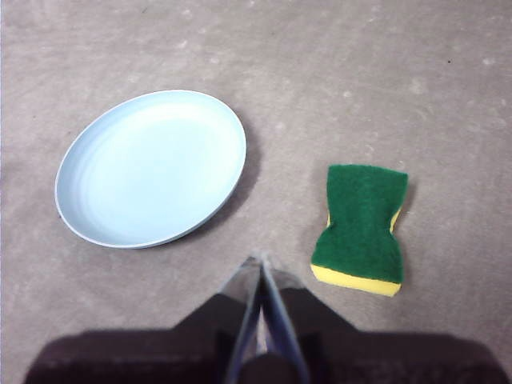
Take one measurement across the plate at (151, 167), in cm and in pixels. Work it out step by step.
Actual size ~ 19.5 cm
Edge pixels: (62, 217), (240, 123)
Apparent size = sqrt((240 - 62)**2 + (217 - 123)**2) = 201 px
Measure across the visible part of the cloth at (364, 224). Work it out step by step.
Actual size ~ 10.4 cm
Edge pixels: (353, 288), (376, 166)
Apparent size = sqrt((376 - 353)**2 + (288 - 166)**2) = 124 px
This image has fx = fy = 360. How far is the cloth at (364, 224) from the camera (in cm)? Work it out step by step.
Depth = focal length * actual size / apparent size = 360 * 10.4 / 124 = 30.2 cm
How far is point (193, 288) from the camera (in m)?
0.32
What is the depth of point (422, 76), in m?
0.41
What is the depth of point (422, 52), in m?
0.43
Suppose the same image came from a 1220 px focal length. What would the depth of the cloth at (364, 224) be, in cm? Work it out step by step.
Depth = focal length * actual size / apparent size = 1220 * 10.4 / 124 = 102.3 cm
